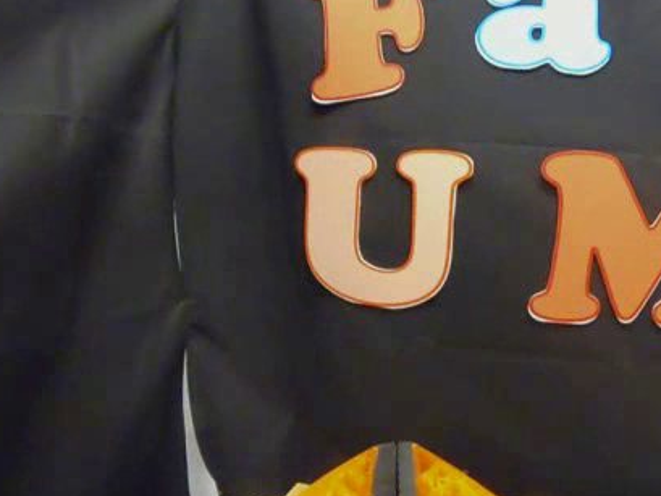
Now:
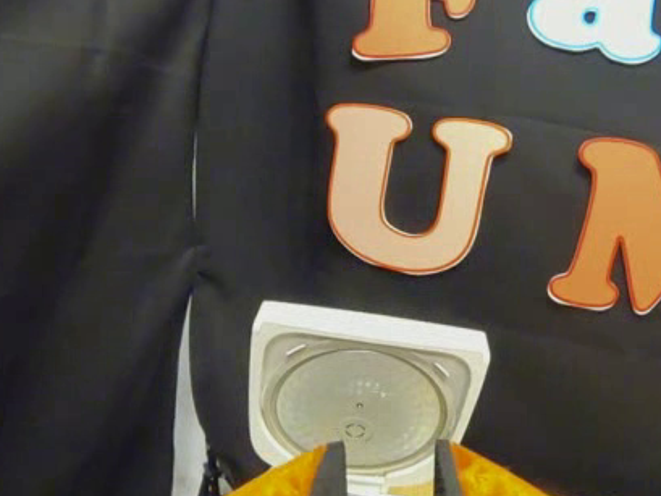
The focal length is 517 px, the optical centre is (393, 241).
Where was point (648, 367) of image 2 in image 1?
[643, 374]
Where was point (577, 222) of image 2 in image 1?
[549, 239]
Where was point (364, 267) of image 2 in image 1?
[347, 306]
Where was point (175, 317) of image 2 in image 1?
[173, 369]
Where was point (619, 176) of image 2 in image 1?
[585, 189]
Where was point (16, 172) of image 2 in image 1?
[2, 236]
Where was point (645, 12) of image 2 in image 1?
[591, 20]
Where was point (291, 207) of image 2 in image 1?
[272, 255]
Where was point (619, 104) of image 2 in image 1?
[576, 116]
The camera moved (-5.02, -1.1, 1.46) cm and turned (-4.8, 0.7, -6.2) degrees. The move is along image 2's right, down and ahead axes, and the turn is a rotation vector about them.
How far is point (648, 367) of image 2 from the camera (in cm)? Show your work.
Match in image 1: (643, 374)
Lens distortion: too large to triangulate
Estimated depth ≈ 78.4 cm
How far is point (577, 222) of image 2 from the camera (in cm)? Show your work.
Match in image 1: (549, 239)
Lens distortion: too large to triangulate
Estimated depth ≈ 79.4 cm
